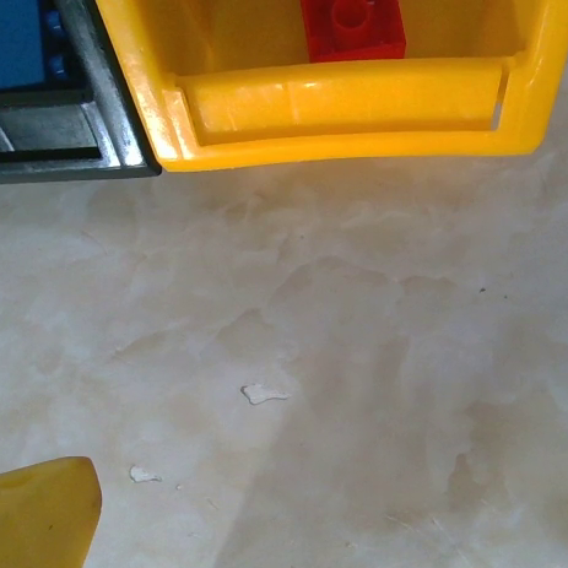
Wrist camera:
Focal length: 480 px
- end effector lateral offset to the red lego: right by 0.2 in
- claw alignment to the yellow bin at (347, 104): right by 0.1 in, up by 2.5 in
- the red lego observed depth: 6.1 in
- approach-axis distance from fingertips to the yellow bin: 3.2 in
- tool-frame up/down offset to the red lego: up by 3.3 in
